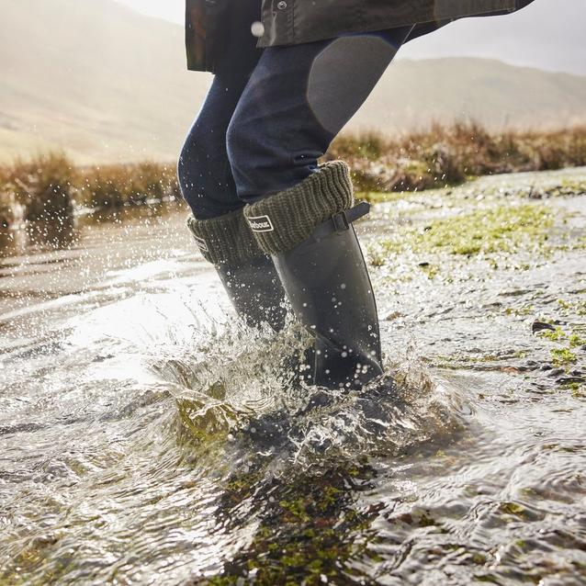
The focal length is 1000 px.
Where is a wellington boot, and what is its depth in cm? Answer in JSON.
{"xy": [335, 302], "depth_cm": 151.9}
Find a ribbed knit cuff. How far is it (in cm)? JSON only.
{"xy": [300, 208], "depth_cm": 148.0}
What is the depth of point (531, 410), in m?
1.49
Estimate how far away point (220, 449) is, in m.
1.45
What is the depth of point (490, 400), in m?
1.54
